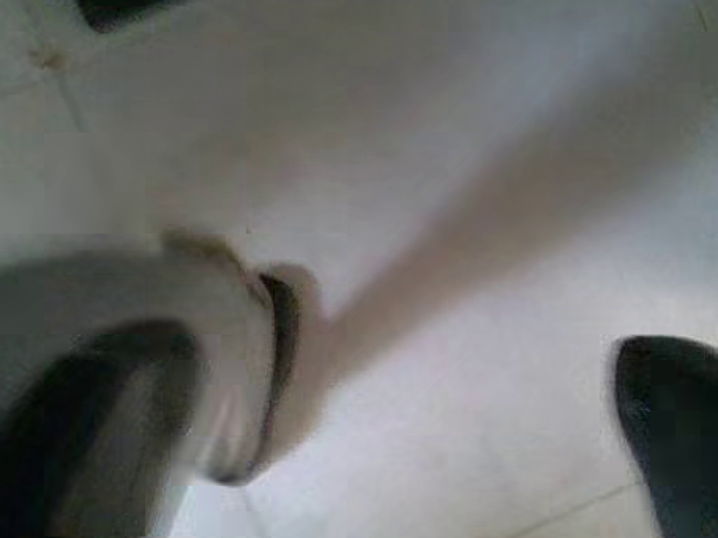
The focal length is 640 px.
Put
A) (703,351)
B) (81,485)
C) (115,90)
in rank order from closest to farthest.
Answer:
1. (81,485)
2. (703,351)
3. (115,90)

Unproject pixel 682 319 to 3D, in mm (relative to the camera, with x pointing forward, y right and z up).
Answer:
(617, 310, -49)

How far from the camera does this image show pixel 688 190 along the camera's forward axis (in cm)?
61.3

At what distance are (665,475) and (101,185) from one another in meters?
0.559

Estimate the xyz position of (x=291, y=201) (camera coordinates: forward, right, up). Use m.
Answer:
(0.579, -0.061, 0.060)

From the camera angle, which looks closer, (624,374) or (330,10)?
(624,374)

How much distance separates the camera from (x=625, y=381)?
0.327ft

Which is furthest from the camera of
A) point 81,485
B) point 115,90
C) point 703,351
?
point 115,90

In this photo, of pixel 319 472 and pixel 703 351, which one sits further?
pixel 319 472

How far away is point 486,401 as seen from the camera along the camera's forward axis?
601mm

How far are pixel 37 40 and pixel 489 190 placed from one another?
418 millimetres

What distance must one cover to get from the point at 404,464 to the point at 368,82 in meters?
0.352

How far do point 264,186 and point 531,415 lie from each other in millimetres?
328

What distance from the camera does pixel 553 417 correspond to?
1.990 ft

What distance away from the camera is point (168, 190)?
57.0 cm

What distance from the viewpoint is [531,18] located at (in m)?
0.587

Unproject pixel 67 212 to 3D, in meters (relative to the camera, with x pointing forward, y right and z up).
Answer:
(0.567, -0.260, 0.050)

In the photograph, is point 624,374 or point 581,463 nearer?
point 624,374

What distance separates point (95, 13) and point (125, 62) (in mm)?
44

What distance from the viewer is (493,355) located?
599 millimetres

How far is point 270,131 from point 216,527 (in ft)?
1.215

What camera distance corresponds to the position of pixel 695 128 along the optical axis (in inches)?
23.86

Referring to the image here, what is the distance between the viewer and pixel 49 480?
2.34 inches
